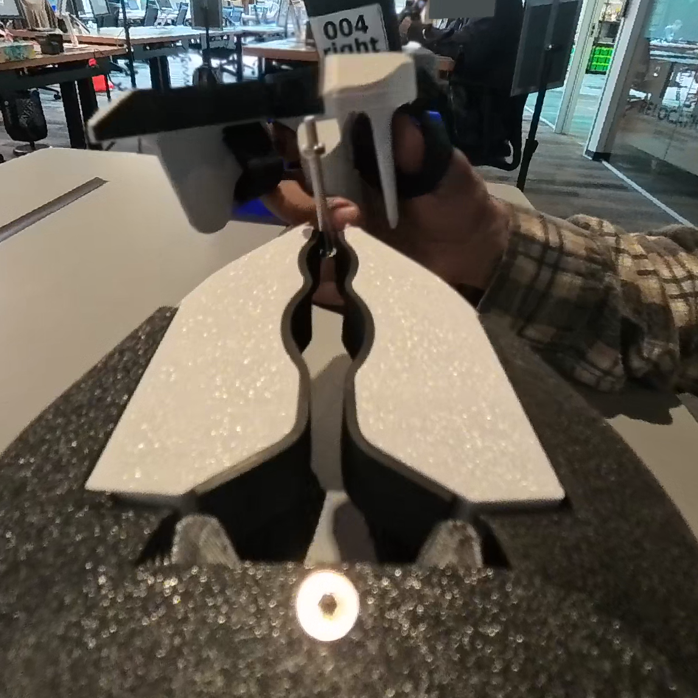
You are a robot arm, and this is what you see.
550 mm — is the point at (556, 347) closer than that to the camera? yes
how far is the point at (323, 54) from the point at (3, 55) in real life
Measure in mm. approximately 2365 mm
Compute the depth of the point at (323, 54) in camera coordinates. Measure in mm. approximately 239 mm
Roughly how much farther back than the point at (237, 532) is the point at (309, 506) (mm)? approximately 179 mm
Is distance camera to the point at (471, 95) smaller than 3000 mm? yes
